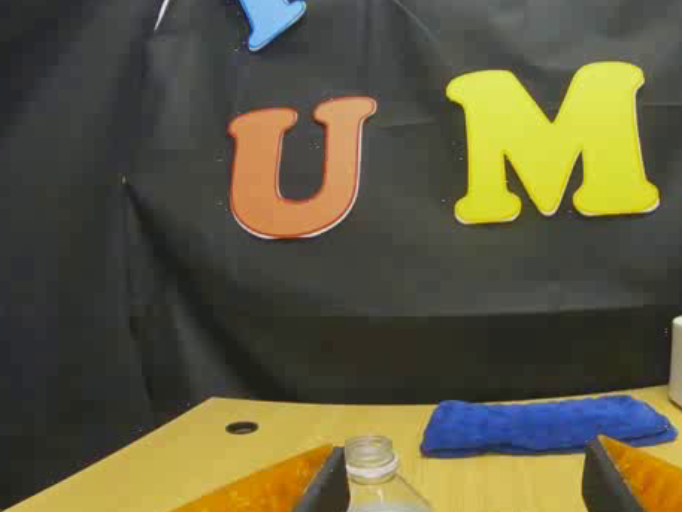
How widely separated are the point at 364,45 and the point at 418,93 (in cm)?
16.7

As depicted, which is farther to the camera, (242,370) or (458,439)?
(242,370)

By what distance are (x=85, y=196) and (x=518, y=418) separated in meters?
0.89

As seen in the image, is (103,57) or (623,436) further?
(103,57)

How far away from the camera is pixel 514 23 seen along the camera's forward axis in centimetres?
68.6

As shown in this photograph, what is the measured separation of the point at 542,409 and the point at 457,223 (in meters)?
0.34

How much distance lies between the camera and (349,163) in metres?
0.78

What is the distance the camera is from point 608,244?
624 millimetres

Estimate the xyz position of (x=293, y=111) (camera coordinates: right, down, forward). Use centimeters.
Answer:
(-9.7, -29.5, 83.6)

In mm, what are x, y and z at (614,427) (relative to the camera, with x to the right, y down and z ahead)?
(314, 240, 468)

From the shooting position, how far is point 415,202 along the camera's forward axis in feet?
2.41

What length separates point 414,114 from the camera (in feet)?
2.46

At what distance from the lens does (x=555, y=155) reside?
0.65 meters

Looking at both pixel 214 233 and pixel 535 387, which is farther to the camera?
pixel 214 233

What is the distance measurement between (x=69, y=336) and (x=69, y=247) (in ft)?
0.62

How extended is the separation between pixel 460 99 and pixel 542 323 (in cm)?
42.0

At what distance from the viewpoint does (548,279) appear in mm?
652

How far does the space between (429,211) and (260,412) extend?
469 millimetres

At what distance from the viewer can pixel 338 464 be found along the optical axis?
13.8cm

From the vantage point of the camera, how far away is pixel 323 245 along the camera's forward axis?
78.5 cm

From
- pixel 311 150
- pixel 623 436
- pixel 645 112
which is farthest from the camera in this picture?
pixel 311 150

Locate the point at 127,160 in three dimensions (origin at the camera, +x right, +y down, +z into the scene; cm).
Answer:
(-47.4, -22.6, 94.9)

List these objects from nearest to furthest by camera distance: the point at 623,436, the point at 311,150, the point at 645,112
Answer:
the point at 623,436 → the point at 645,112 → the point at 311,150
